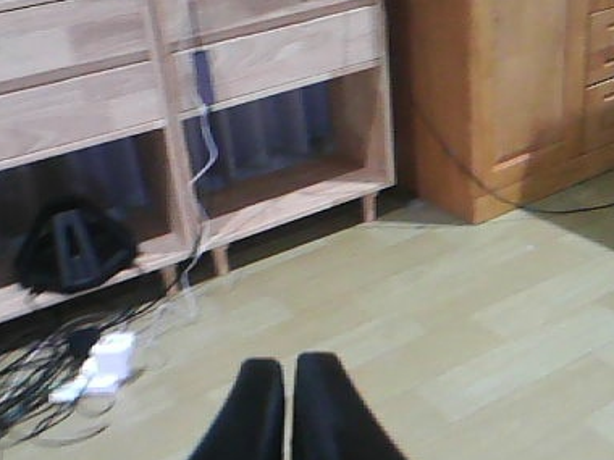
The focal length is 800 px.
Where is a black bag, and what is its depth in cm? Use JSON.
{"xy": [71, 247], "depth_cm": 182.0}
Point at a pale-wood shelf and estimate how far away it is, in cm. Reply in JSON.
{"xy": [33, 84], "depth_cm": 162.1}
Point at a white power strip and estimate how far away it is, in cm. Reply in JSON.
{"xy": [96, 360], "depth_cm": 167.7}
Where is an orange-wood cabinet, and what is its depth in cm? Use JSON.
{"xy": [517, 18], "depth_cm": 194.4}
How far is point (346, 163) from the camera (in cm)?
227.5
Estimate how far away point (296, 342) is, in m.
1.741
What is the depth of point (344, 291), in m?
1.903
